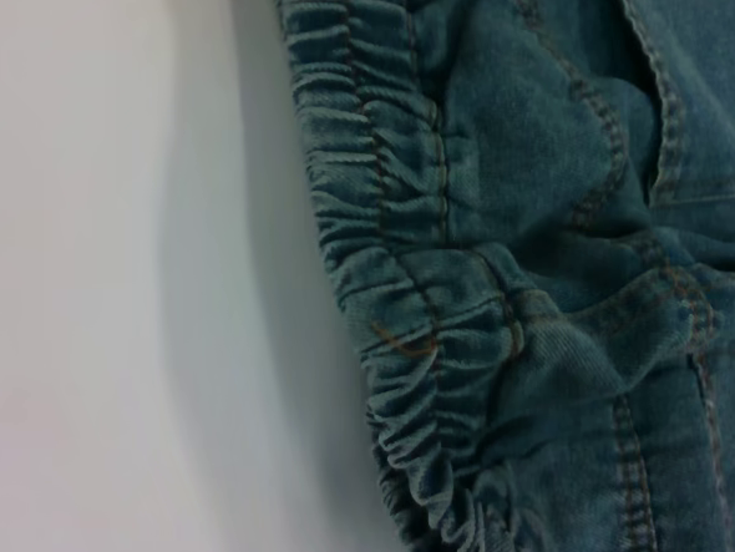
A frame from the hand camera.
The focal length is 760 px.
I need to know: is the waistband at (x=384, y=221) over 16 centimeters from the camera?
Yes.
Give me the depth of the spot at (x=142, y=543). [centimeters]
17.1 centimeters.
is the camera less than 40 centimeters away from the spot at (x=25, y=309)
Yes.
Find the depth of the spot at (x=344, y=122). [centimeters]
20.6 centimeters.
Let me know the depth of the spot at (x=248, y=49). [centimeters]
20.5 centimeters.
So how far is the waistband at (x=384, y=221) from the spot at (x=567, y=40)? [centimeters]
10.1 centimeters.
